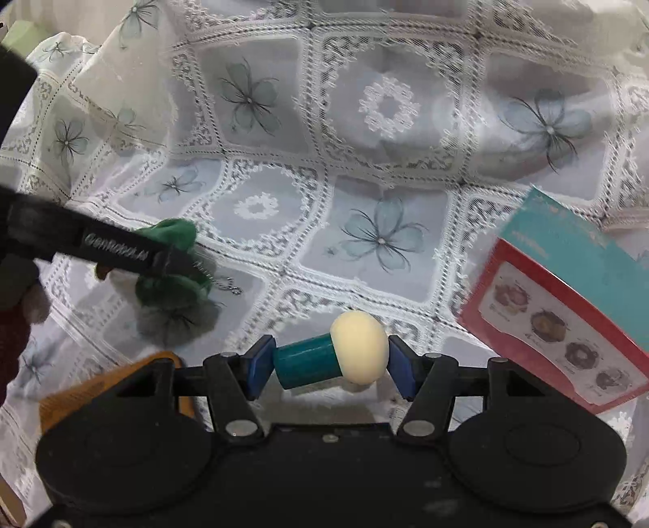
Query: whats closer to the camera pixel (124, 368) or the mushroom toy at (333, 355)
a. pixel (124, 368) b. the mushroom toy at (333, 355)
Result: b. the mushroom toy at (333, 355)
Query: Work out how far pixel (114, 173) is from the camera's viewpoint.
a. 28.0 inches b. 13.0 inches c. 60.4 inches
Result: b. 13.0 inches
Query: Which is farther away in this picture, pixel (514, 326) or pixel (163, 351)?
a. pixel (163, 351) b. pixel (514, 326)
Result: a. pixel (163, 351)
